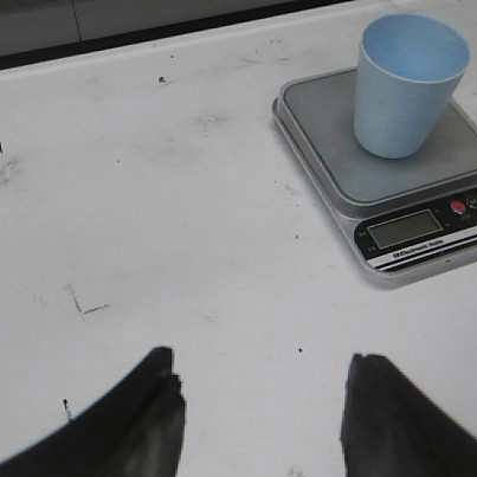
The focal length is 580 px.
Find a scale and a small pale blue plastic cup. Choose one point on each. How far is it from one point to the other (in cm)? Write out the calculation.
Scale: at (418, 216), depth ~ 44.1 cm
Small pale blue plastic cup: at (412, 56), depth ~ 43.4 cm
Offset in the image plane ~ 11.8 cm
Depth offset = 44.1 - 43.4 = 0.7 cm
Distance = sqrt(offset in the image plane**2 + depth offset**2) = sqrt(11.8**2 + 0.7**2) = 11.8 cm
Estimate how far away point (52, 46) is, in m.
0.552
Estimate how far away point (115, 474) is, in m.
0.078
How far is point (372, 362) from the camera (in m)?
0.111
